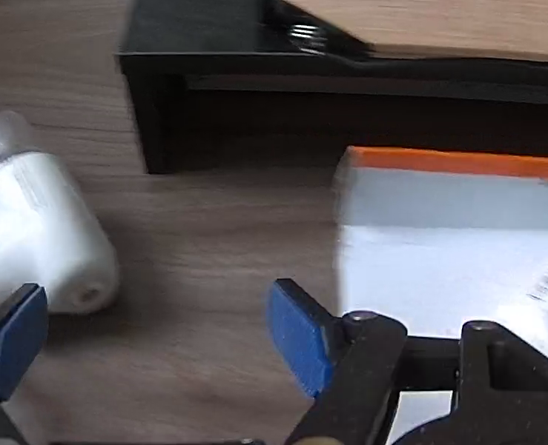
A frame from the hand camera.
Input: From this vantage point, how far off is point [74, 246]? Round it.
Output: 19 centimetres
Input: Please compute the straight-line distance between point [259, 352] and point [428, 274]. Round it.
Output: 8 centimetres
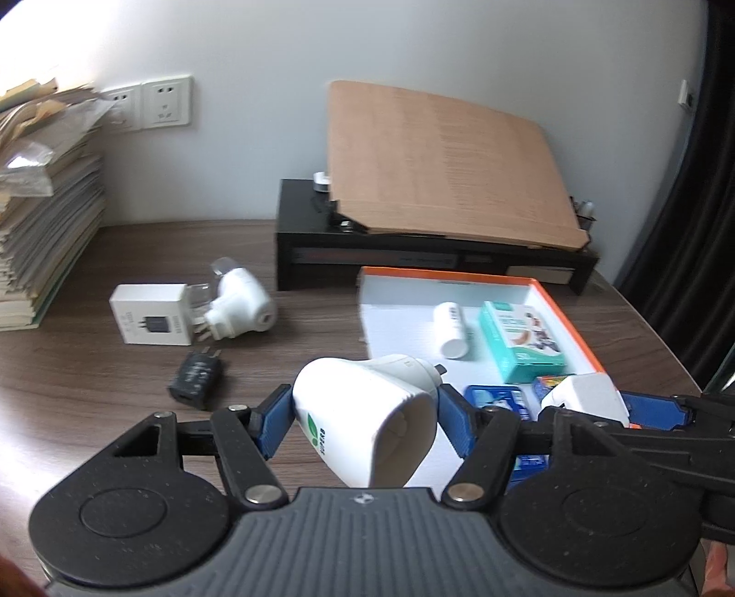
Input: From this vantage point, how far off is point [596, 391]? Round it.
Output: 14 centimetres
Input: Please compute the straight-line distance between point [506, 357] and point [596, 391]. Round it.
Output: 17 centimetres
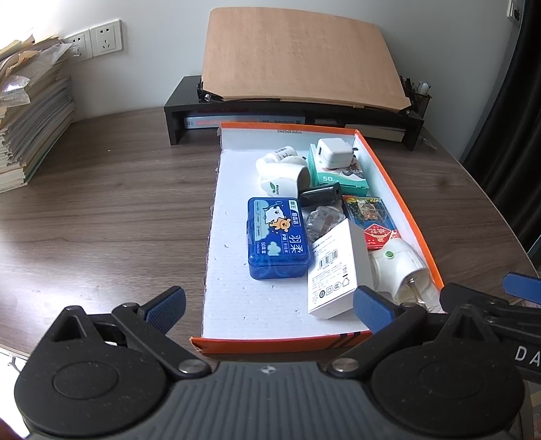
Input: From this vantage point, how far off is point [237, 20]? Round it.
Output: 41 centimetres
Input: Please compute the straight-line distance between point [209, 181] and point [237, 20]. Round it.
Output: 36 centimetres
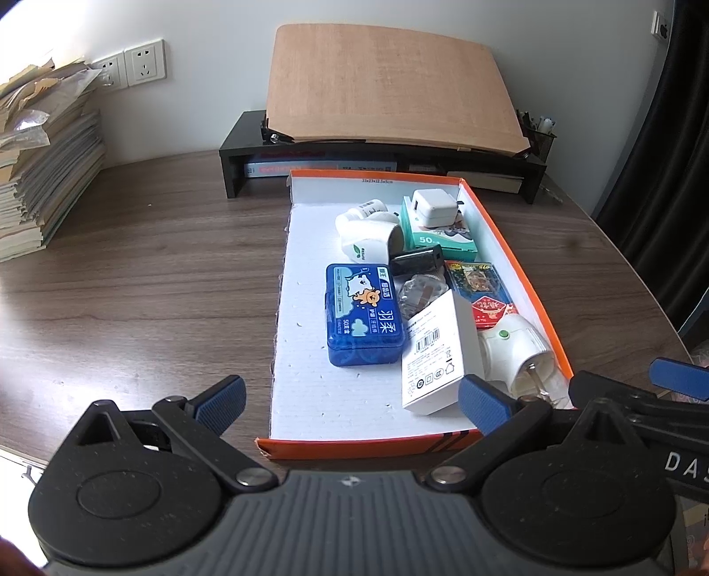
Input: From this vantage point, how far off is point [492, 361]? Round it.
Output: 23 centimetres
Input: Please compute the straight-line distance between point [107, 96] and point [492, 361]. Round it.
Output: 76 centimetres
